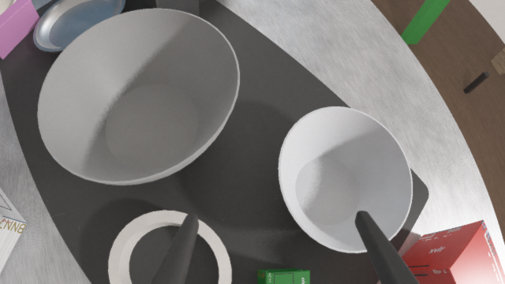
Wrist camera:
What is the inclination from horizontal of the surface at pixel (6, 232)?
90°
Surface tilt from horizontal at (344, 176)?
0°
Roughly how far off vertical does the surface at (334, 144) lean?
28°
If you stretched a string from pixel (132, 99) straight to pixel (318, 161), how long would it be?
19.3cm
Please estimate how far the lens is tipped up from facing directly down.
26°
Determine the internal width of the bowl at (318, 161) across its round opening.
11.6cm
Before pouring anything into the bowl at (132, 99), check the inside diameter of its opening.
15.6cm
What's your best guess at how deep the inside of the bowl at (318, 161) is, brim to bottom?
4.9cm
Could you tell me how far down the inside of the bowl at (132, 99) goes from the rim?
7.3cm
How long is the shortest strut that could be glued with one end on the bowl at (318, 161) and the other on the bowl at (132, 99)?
4.4cm
